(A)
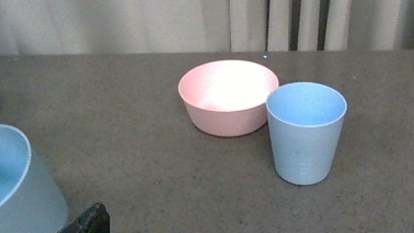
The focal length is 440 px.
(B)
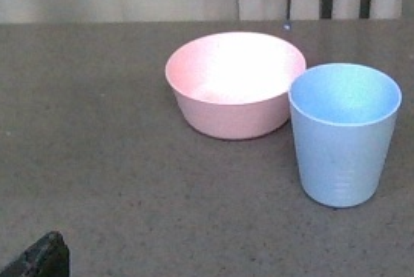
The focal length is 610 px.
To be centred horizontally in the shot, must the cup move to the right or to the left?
left
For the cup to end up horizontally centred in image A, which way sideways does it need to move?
left
